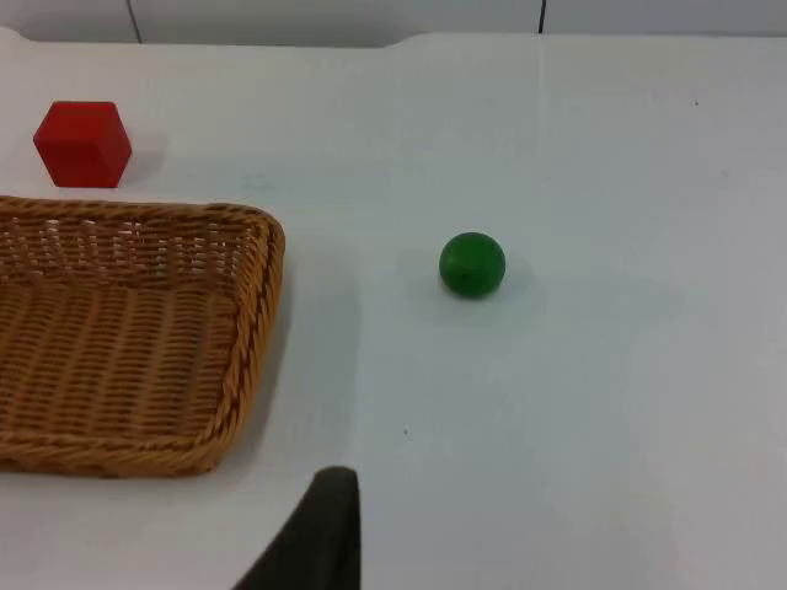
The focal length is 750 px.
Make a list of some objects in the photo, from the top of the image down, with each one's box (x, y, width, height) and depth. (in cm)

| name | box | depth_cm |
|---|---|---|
| red cube | [33, 101, 99, 87] | 56.1 |
| brown wicker basket | [0, 197, 284, 280] | 48.0 |
| green ball | [439, 232, 66, 67] | 48.9 |

